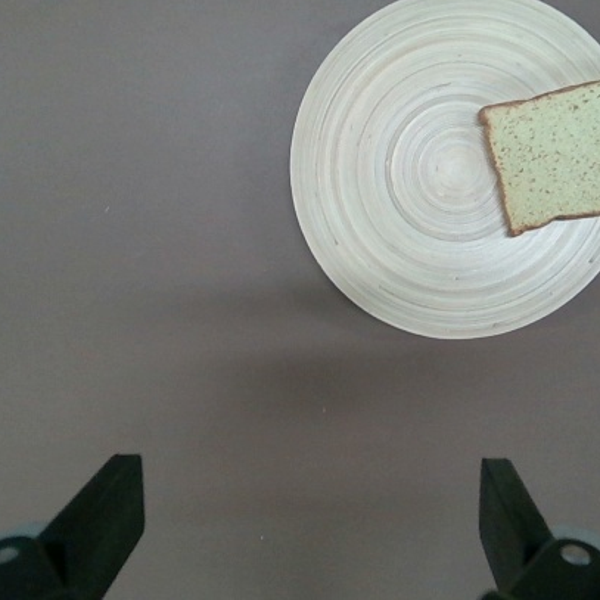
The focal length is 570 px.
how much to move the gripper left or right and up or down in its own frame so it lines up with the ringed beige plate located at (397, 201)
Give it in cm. right by 5.1 centimetres, up by 7.7 centimetres
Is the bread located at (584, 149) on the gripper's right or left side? right
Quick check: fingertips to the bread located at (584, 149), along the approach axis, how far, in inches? 12.8 inches
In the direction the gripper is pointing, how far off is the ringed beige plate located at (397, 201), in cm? 36.1 centimetres
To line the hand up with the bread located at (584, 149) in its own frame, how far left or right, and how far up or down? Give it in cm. right by 20.5 centimetres, up by 12.1 centimetres
